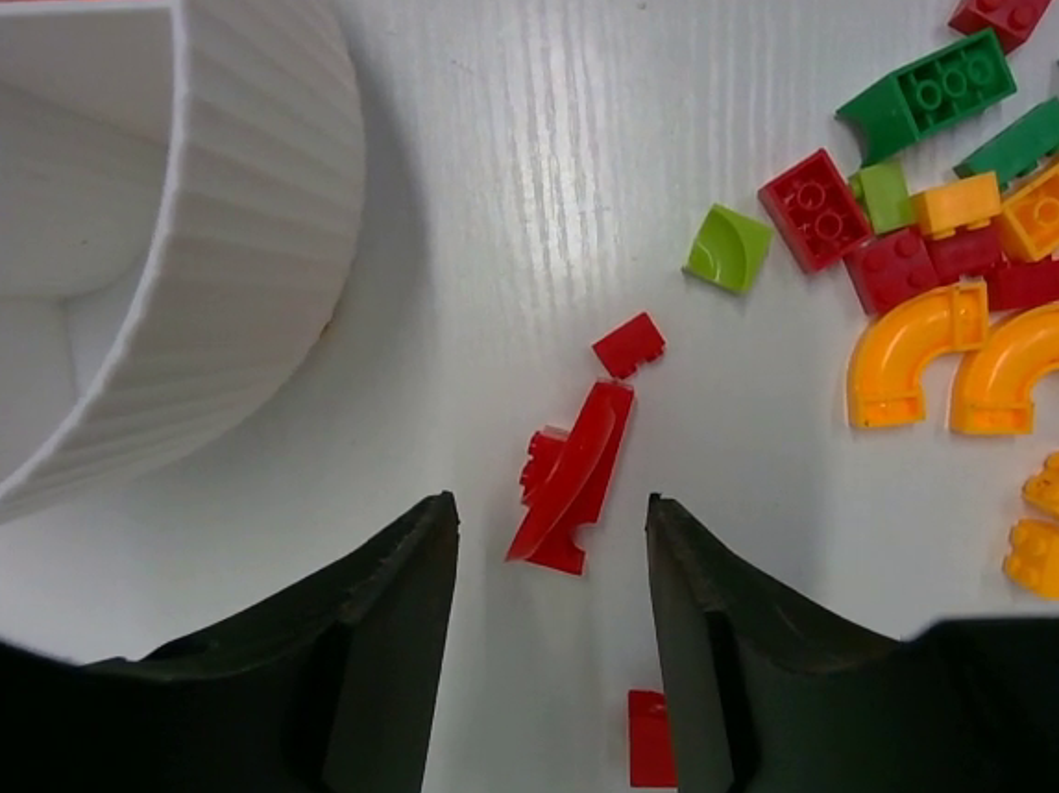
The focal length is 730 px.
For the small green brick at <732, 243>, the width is sixteen millimetres.
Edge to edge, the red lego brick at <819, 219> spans seventeen millimetres.
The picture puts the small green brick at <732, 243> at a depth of one hundred seventy millimetres.
